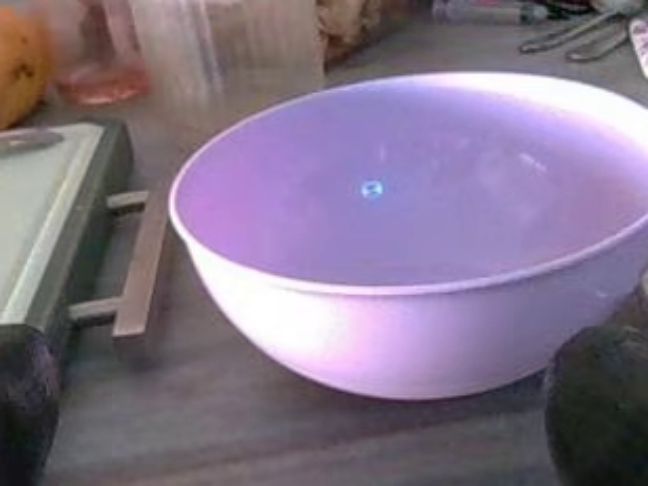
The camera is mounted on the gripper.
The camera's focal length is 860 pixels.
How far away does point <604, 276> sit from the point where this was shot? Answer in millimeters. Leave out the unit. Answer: 204
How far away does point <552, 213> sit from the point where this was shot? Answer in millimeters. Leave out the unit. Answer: 271
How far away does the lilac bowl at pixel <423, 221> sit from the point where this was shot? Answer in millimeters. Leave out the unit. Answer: 291
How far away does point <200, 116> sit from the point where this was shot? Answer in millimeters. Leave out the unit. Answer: 415
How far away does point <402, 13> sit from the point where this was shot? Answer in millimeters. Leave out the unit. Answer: 555
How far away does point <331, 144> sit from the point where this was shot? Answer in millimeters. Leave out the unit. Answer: 299
